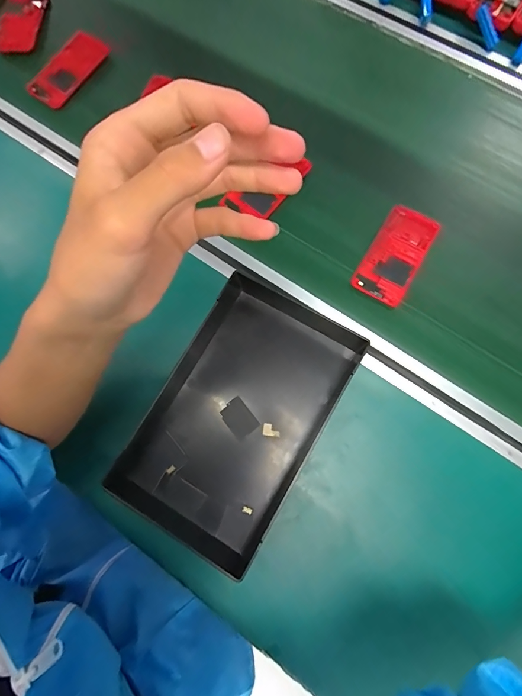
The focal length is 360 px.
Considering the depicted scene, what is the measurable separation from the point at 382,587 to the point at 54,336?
0.392m

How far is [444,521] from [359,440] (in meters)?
0.122

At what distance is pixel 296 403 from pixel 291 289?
133mm

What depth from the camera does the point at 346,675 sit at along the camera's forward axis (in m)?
0.352

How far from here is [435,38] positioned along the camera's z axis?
53.0 centimetres

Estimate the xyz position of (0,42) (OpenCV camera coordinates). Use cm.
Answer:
(-39.1, -45.8, 54.0)

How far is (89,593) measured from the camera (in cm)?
38.1

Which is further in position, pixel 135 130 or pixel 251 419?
pixel 251 419

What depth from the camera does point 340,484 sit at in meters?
0.389

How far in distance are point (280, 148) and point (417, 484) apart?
360mm

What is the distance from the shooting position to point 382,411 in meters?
0.400

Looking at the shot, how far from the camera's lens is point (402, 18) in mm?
542

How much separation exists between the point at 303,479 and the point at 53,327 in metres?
0.290

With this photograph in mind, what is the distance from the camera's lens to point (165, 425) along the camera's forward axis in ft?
1.324

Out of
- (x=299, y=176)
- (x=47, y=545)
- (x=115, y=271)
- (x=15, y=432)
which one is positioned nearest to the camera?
(x=115, y=271)

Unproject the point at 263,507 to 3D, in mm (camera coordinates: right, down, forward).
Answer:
(2, 167, 378)

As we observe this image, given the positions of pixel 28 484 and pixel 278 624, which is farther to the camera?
pixel 278 624

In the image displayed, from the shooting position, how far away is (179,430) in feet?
1.319

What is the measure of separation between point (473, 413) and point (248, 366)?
254mm

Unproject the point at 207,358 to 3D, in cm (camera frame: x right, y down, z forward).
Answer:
(-6.1, 1.3, 41.2)

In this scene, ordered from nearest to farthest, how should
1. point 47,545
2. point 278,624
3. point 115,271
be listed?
point 115,271 → point 278,624 → point 47,545

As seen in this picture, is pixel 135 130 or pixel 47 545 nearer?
pixel 135 130

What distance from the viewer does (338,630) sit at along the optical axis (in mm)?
362
